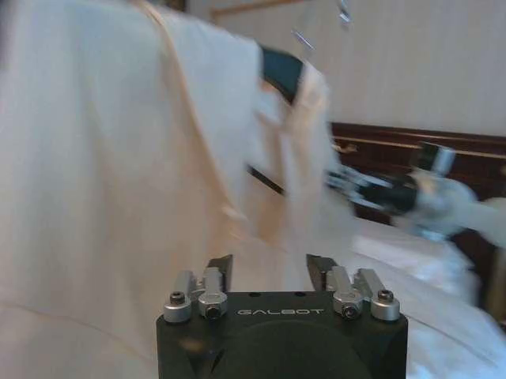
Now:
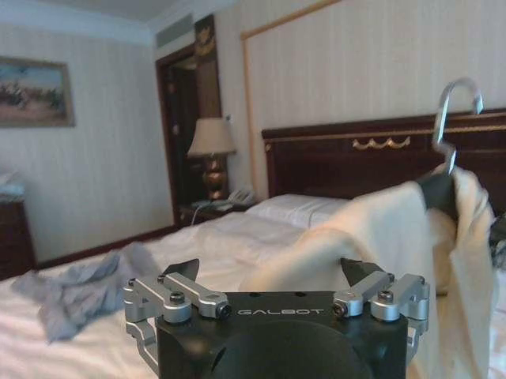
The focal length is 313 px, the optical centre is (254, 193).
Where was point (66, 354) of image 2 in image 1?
out of view
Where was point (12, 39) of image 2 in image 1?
out of view
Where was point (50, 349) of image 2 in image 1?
out of view
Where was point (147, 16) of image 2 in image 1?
out of view
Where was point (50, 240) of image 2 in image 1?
out of view
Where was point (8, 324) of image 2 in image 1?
out of view
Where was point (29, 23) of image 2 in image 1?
out of view
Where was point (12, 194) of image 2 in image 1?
out of view
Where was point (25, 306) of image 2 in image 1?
out of view
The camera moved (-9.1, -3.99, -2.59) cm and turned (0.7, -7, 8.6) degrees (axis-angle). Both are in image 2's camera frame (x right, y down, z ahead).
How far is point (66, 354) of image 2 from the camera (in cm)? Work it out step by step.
In image 1: out of view, so can't triangulate
Depth ~ 82.9 cm
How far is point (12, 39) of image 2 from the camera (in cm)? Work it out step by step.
In image 1: out of view, so can't triangulate
Depth ~ 276.2 cm
